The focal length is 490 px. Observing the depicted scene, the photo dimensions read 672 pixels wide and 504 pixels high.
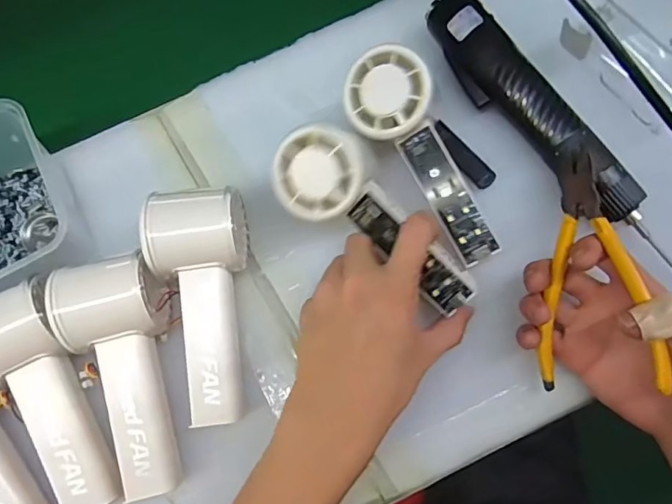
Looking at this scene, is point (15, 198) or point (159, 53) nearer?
point (15, 198)

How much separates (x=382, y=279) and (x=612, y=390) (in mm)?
164

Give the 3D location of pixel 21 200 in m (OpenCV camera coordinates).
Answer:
(-0.228, -0.038, 0.362)

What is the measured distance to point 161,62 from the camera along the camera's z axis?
1072 mm

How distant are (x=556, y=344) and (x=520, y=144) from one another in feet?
0.463

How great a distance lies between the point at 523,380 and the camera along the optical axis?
1.068ft

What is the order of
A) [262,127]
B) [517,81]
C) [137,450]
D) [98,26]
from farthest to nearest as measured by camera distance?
[98,26] → [262,127] → [517,81] → [137,450]

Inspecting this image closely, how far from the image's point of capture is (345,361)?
0.839 ft

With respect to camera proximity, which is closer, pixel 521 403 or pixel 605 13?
pixel 521 403

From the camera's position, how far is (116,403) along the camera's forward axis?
301 mm

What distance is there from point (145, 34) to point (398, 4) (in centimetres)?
82.9

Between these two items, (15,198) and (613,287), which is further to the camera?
(15,198)

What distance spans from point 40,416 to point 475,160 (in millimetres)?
328

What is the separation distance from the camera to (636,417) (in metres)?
0.299

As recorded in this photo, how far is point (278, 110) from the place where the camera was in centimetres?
37.6

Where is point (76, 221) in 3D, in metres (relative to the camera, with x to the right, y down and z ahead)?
(-0.188, -0.022, 0.360)

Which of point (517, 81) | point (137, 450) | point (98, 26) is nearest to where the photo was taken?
point (137, 450)

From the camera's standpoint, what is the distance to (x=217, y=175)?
0.369 m

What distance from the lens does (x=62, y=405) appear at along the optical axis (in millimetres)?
305

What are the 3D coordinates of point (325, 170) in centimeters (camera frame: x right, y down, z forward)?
(-0.6, -4.9, 29.7)

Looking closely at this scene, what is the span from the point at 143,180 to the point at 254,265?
111 mm

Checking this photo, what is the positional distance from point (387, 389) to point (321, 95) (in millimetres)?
227

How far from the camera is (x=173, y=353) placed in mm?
333
